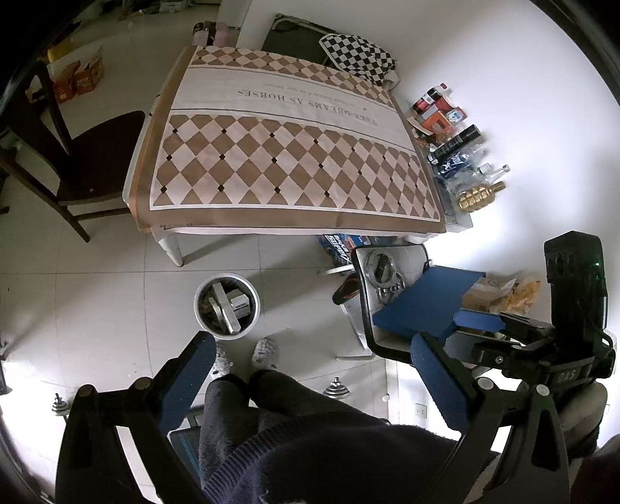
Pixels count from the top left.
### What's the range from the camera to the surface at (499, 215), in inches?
Somewhere near 27.3 inches.

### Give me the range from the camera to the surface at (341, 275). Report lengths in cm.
Approximately 133.6 centimeters.

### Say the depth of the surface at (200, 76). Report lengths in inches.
It's 18.1 inches away.

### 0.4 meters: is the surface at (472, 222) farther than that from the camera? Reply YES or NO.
YES

